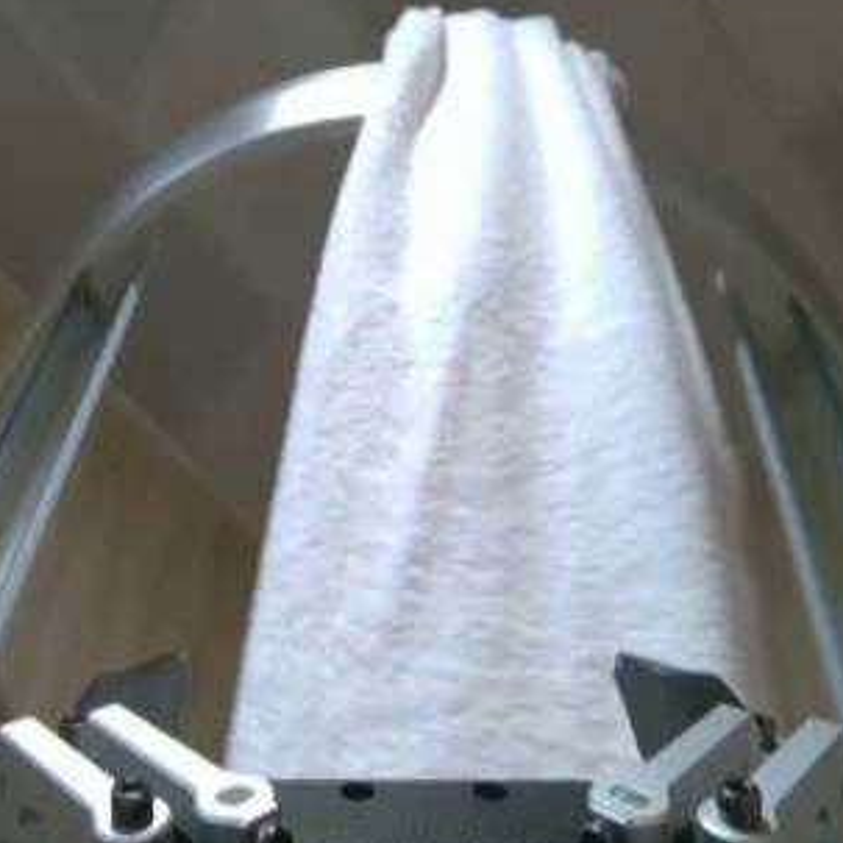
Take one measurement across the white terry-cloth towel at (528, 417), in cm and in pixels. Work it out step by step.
Physical size ≈ 17.1 cm
Edges: (300, 378), (727, 451)
Apparent size = √((727 - 300)² + (451 - 378)²) = 433 px
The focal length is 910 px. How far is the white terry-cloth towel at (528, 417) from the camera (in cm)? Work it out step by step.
Distance from the camera = focal length · physical size / apparent size = 910 · 17.1 / 433 = 35.9 cm
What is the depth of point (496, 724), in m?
0.259
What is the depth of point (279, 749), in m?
0.255
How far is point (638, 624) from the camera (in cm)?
29.6
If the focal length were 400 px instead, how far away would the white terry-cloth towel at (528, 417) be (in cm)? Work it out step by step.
Distance from the camera = focal length · physical size / apparent size = 400 · 17.1 / 433 = 15.8 cm
